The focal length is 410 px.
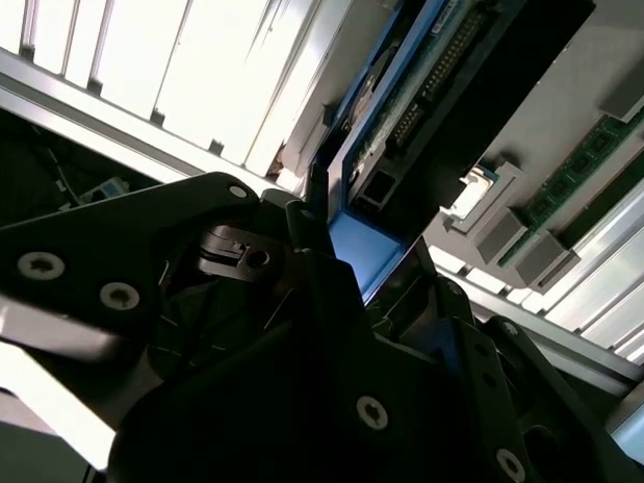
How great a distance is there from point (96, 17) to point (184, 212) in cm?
20.6

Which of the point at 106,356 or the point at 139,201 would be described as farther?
the point at 139,201

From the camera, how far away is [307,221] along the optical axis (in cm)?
11.5

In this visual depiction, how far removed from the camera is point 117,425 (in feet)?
0.190

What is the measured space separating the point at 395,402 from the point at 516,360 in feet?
0.192

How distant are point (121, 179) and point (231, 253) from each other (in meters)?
1.219

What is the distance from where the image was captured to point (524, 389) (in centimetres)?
10.4

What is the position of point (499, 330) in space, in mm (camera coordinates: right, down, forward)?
(51, 25, 117)

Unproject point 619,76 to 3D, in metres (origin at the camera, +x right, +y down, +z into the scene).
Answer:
(0.167, -0.093, 0.228)

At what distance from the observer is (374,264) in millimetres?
120

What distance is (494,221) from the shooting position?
0.898ft

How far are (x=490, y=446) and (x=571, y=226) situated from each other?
25.2cm

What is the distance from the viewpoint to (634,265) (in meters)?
0.302

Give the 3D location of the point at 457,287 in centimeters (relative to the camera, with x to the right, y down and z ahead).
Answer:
(4.2, 1.4, 12.7)

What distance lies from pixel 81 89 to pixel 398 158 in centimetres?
23.1

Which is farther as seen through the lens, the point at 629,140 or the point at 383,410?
the point at 629,140

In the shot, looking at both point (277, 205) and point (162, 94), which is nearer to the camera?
point (277, 205)

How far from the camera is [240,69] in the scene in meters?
0.241

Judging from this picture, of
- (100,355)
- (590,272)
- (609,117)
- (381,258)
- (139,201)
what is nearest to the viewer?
(100,355)

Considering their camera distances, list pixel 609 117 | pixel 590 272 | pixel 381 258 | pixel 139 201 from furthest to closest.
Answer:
pixel 590 272 → pixel 609 117 → pixel 381 258 → pixel 139 201

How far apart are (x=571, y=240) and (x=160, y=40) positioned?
0.933 feet

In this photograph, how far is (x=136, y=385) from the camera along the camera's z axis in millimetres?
64

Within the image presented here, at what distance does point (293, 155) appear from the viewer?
0.258m
